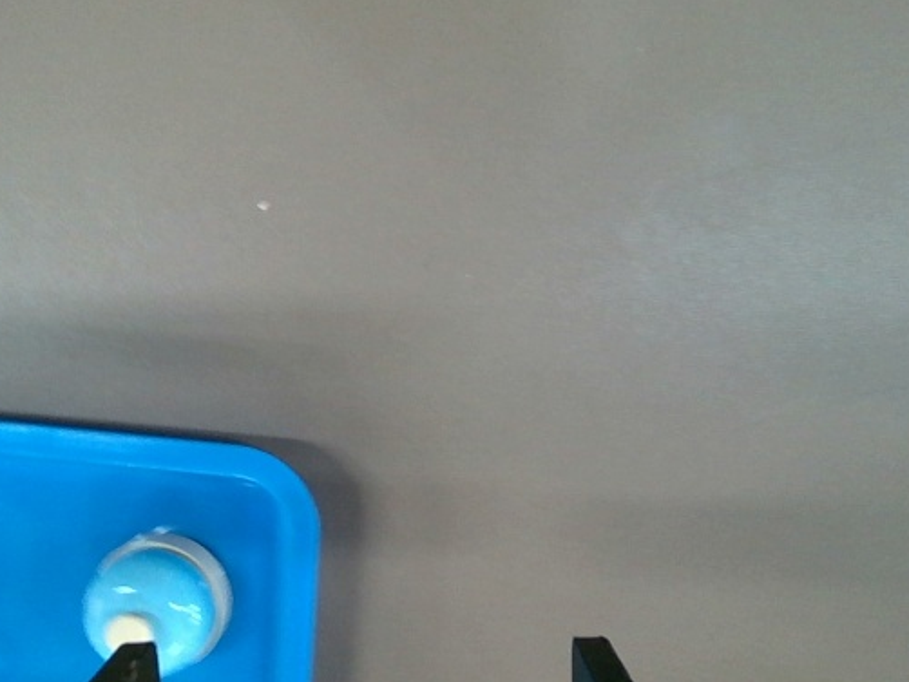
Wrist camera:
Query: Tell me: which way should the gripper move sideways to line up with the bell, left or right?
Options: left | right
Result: left
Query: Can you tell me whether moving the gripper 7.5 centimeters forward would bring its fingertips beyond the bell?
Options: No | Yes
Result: No
